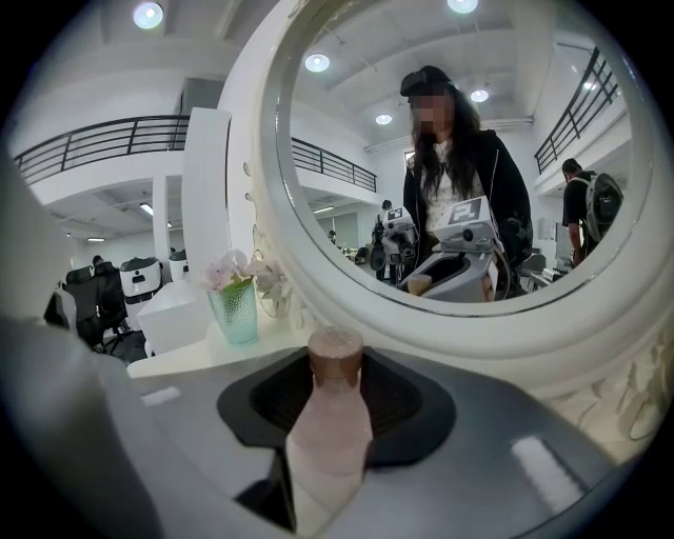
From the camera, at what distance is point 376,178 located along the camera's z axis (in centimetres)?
428.5

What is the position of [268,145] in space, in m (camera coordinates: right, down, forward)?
(-0.112, -0.198, 0.207)

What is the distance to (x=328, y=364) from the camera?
87mm

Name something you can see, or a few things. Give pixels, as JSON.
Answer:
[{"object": "small container", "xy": [328, 427]}]

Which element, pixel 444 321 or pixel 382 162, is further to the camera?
pixel 382 162

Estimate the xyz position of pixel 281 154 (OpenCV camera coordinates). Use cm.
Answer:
(-9.0, -18.3, 21.5)

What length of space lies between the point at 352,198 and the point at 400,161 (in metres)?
1.707

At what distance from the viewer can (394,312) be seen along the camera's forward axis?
0.397 ft

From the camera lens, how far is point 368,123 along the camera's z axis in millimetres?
3862

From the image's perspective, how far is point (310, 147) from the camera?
3.074 m

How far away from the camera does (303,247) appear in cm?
18.3

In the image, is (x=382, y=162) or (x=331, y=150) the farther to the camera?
(x=382, y=162)

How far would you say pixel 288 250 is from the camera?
0.185 meters

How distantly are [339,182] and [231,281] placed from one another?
4.218m

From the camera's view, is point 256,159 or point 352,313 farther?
point 256,159

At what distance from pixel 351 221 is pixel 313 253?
446.6cm

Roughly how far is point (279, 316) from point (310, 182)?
3684 mm

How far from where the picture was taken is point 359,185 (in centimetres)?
412.6
